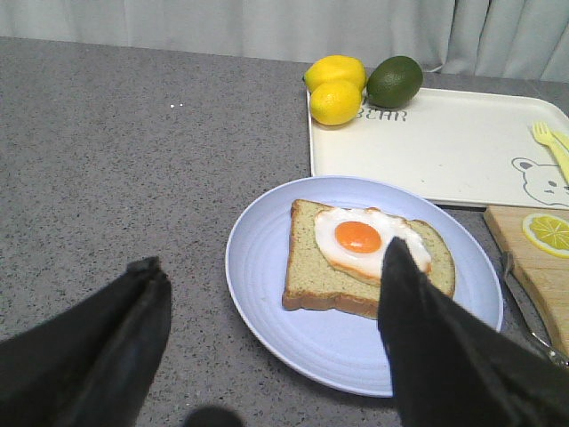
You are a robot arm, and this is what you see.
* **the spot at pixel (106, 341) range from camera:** 0.08 metres.
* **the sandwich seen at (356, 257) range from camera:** 0.36 metres.
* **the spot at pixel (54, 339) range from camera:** 0.07 metres.
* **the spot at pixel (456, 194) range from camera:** 0.49 metres.
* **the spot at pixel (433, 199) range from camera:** 0.47 metres.
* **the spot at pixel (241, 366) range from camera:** 0.32 metres.
